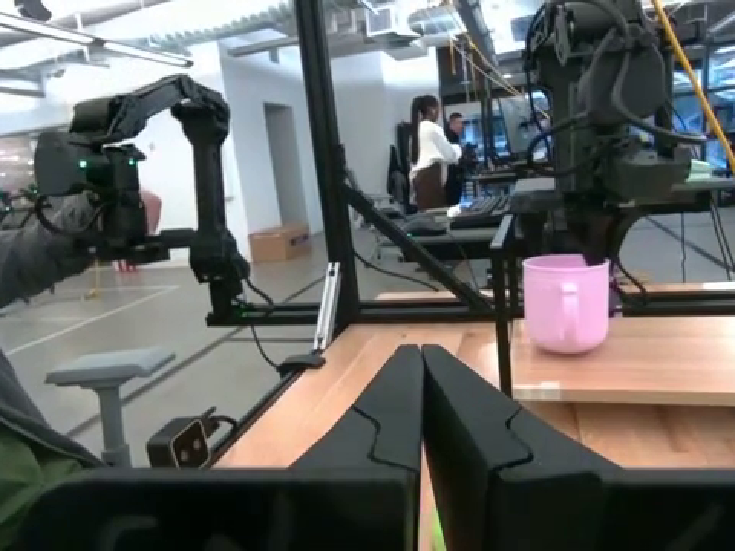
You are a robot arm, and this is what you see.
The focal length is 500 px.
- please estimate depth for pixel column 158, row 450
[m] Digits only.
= 0.42
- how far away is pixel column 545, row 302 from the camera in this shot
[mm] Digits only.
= 489
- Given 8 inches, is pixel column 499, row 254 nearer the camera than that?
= no
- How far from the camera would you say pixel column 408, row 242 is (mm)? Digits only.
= 799
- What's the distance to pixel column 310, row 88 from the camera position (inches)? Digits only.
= 31
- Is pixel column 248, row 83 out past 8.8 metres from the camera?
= no
